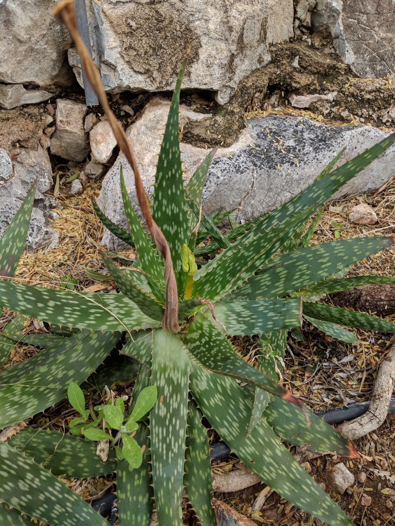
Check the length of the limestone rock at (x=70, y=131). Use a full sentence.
The overall length of the limestone rock at (x=70, y=131) works out to 12.9 centimeters.
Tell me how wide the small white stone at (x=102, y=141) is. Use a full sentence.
To grasp the small white stone at (x=102, y=141), the gripper must open about 5.6 centimeters.
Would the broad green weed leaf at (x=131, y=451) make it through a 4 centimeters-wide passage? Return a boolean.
true
